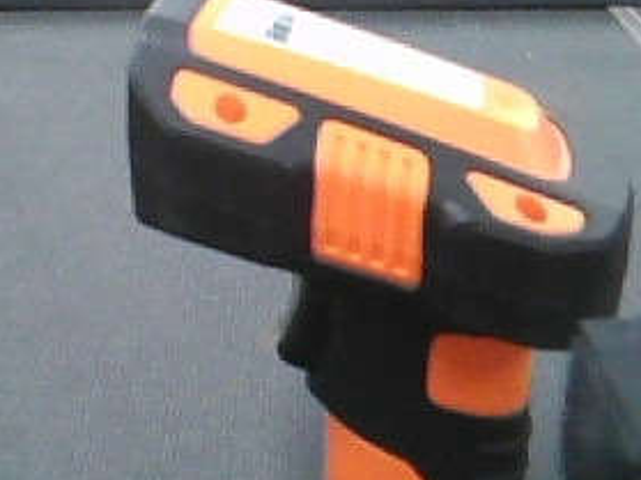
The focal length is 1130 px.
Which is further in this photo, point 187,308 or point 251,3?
point 187,308

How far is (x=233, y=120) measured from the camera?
0.678 ft

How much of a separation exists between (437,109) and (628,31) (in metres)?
0.589

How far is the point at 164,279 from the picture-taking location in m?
0.497

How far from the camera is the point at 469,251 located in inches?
8.30

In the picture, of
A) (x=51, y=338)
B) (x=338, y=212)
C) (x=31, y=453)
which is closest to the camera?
(x=338, y=212)

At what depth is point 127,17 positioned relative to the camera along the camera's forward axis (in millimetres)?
805

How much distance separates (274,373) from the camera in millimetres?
441

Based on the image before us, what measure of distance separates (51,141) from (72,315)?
17.5cm

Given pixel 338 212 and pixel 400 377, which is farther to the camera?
pixel 400 377

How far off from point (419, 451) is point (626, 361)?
0.485ft

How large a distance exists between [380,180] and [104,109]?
1.543 ft

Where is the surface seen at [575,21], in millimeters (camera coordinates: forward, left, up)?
(785, -175, 151)

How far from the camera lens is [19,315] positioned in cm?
47.2

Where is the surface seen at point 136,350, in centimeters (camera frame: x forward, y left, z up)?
(45.1, 7.2, -4.3)

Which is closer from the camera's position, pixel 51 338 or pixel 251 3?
pixel 251 3

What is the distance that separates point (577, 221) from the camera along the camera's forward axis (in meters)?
0.216

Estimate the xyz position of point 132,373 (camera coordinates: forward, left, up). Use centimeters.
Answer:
(44.0, 7.2, -5.1)

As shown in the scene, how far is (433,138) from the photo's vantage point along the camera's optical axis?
0.217 metres

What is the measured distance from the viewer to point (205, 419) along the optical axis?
417mm

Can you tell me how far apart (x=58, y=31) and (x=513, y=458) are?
0.597 metres

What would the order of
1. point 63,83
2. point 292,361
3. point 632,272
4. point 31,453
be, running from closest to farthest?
1. point 292,361
2. point 31,453
3. point 632,272
4. point 63,83

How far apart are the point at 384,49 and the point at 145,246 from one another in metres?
0.306
